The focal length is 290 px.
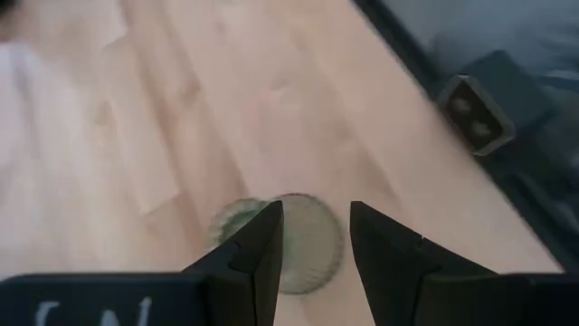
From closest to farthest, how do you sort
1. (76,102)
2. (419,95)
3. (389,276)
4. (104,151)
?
(389,276) < (419,95) < (104,151) < (76,102)

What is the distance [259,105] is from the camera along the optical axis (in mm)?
244

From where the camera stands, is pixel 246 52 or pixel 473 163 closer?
pixel 473 163

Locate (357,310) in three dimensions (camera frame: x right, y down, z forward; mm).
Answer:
(43, 94, 190)

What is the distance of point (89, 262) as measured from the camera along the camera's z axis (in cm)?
24.7

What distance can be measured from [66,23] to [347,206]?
370mm

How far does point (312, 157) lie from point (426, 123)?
85mm

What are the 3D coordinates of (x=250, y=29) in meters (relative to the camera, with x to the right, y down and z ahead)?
(-0.038, -0.124, 0.265)

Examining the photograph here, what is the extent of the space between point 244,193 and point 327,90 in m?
0.104

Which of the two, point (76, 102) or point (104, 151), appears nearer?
point (104, 151)

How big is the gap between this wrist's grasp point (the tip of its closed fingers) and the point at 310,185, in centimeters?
10.8

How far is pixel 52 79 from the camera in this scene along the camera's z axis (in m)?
0.311

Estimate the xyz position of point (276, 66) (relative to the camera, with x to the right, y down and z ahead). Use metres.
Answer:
(-0.013, -0.084, 0.249)

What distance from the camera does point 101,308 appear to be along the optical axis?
3.5 cm

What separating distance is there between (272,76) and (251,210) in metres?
0.113

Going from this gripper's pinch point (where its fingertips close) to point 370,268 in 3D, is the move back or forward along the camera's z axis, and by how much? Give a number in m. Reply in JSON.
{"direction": "back", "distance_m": 0.025}

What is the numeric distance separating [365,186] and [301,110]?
0.077m

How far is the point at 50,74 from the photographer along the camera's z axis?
31.4 cm

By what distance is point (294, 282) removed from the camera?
20.3cm

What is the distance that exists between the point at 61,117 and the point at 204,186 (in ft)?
0.606

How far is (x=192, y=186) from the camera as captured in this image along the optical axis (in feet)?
0.787

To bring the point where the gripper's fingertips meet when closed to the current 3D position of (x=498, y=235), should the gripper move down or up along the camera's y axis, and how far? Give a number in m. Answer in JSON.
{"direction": "down", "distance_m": 0.025}

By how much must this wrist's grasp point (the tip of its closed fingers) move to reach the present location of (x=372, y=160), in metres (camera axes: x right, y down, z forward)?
(0.048, -0.023, 0.102)

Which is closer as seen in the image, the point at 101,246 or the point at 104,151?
the point at 101,246

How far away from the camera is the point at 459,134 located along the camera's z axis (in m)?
0.190

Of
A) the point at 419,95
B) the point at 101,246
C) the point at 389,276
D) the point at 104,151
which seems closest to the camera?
the point at 389,276

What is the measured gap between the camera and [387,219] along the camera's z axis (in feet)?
0.284
